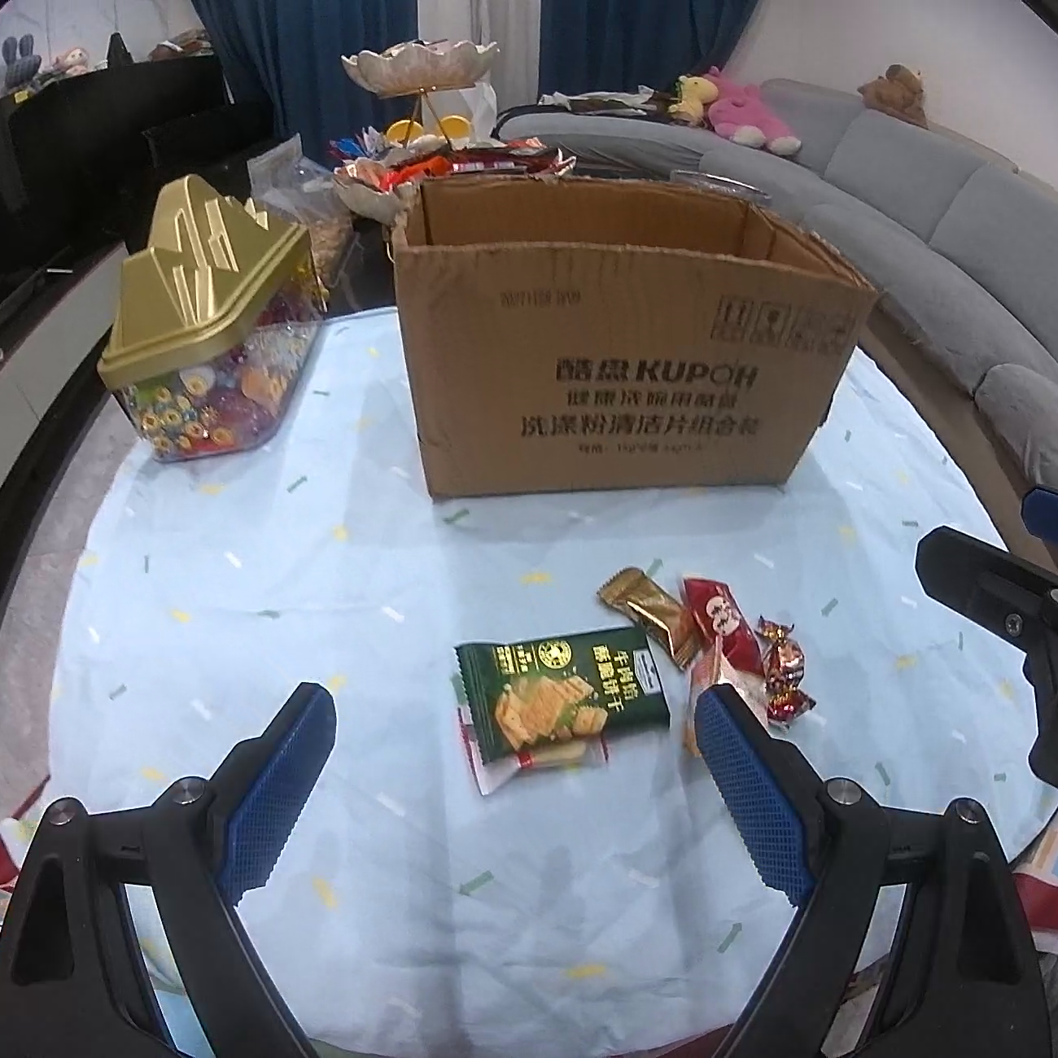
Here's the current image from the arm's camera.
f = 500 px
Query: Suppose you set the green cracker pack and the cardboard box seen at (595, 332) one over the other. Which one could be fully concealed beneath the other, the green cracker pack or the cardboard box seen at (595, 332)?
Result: The green cracker pack
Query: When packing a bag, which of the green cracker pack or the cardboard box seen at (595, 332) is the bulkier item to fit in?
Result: The cardboard box
